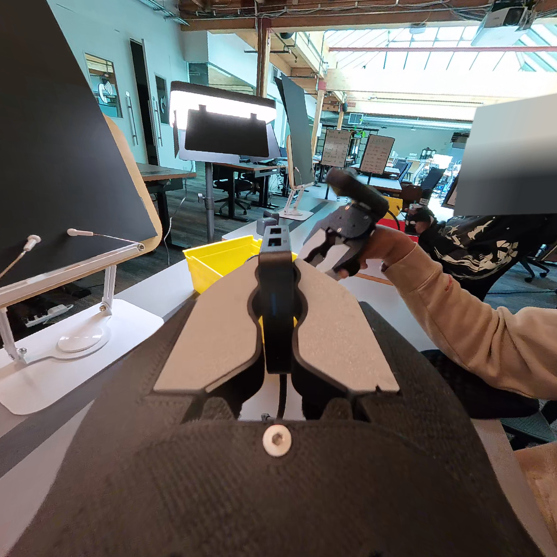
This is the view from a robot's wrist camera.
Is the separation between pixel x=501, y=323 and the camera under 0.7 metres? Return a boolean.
True
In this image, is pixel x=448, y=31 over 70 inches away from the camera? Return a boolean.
True
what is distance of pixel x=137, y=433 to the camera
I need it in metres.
Depth: 0.054 metres.
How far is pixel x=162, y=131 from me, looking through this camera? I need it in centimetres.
I'd say 490.1 centimetres.
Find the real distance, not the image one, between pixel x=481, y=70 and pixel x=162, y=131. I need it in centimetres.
About 630.0 centimetres apart.
